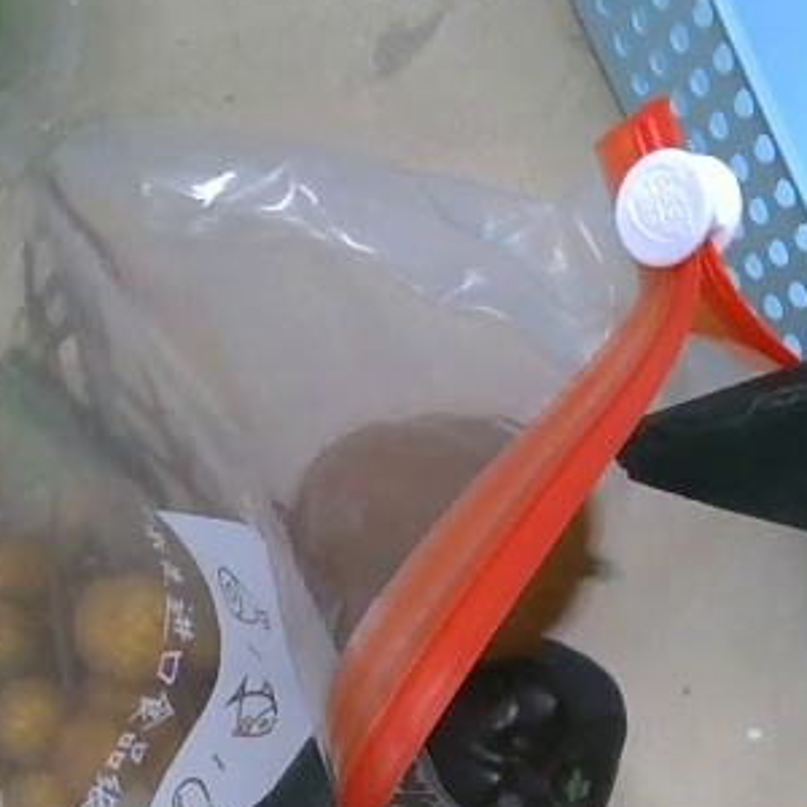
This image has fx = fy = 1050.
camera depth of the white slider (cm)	14.3
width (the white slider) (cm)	1.7
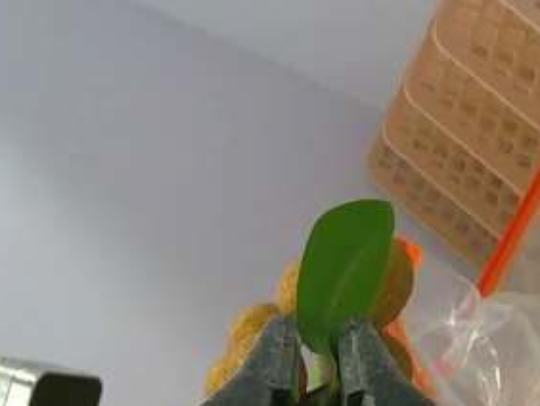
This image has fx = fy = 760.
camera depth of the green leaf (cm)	15.1
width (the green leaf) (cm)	1.7
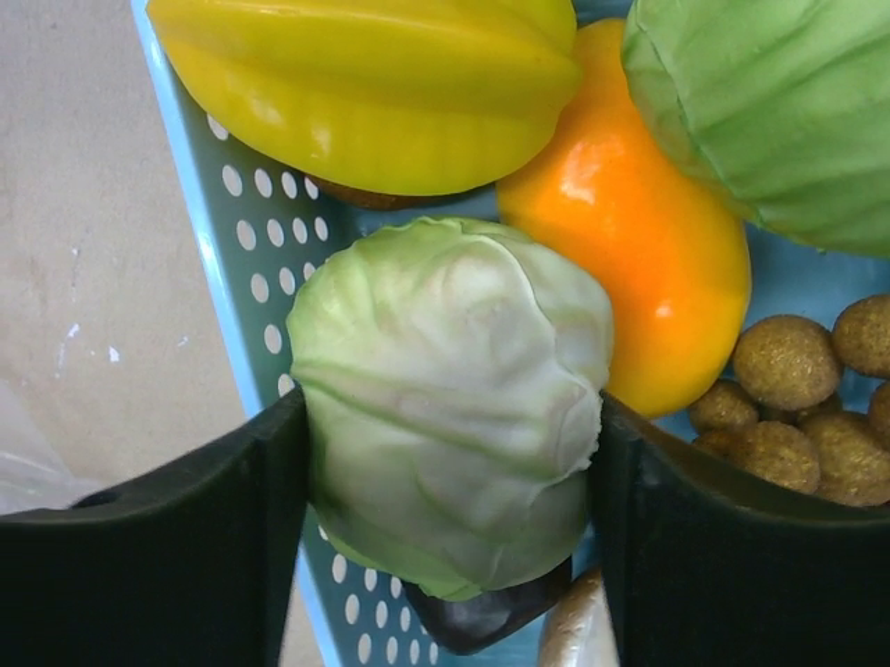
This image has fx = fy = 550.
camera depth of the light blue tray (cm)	14.2
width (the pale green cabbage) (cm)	6.5
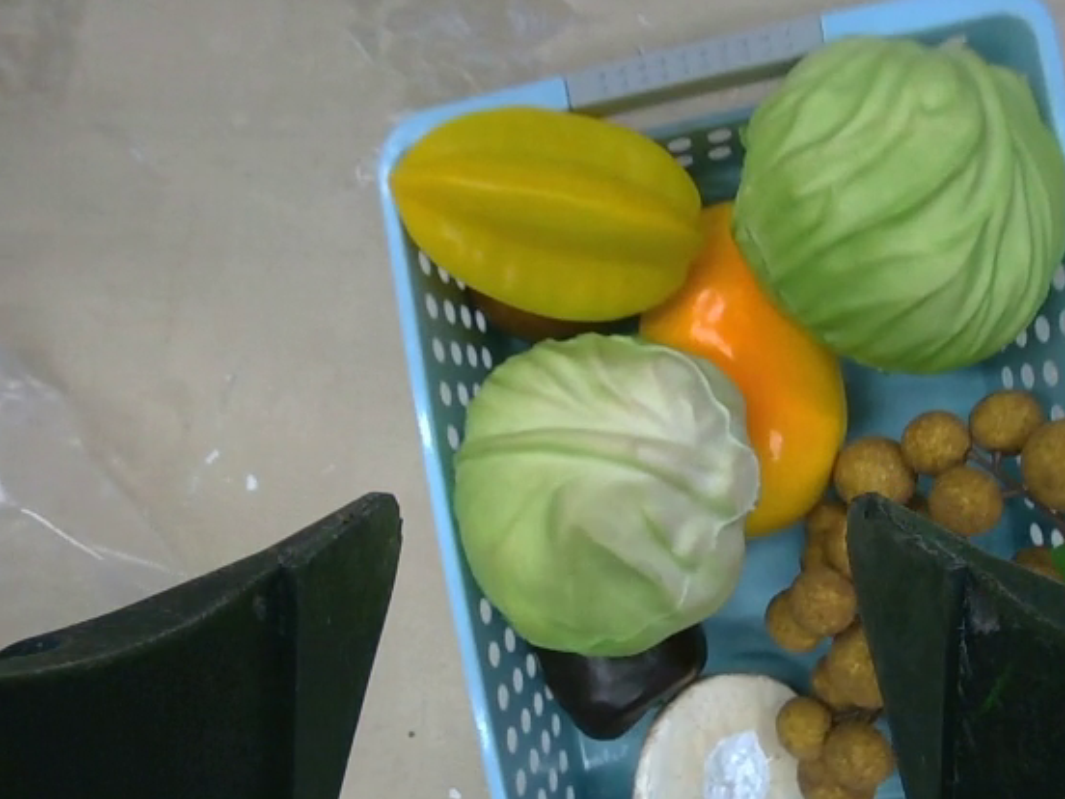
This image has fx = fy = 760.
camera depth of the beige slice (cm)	27.1
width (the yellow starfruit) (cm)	6.1
